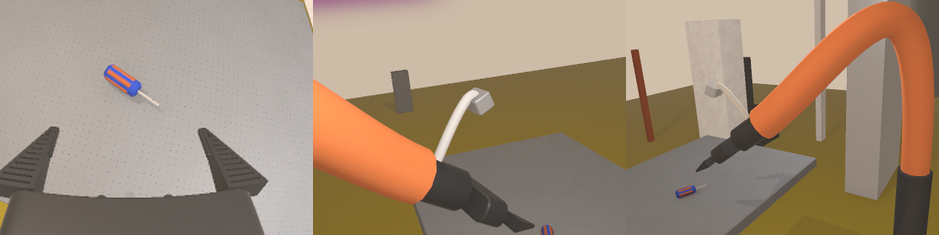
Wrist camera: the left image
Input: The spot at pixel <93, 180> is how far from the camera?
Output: about 10.1 inches
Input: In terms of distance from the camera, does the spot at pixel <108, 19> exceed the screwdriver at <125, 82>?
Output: yes
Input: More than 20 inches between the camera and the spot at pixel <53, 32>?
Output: no
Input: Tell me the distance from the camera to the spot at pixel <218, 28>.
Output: about 13.4 inches
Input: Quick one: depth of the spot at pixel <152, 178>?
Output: about 10.5 inches
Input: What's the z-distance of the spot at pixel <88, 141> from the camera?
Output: about 10.5 inches
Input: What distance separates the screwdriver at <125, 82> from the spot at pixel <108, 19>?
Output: about 4.7 inches
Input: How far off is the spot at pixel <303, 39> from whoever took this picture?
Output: about 14.6 inches
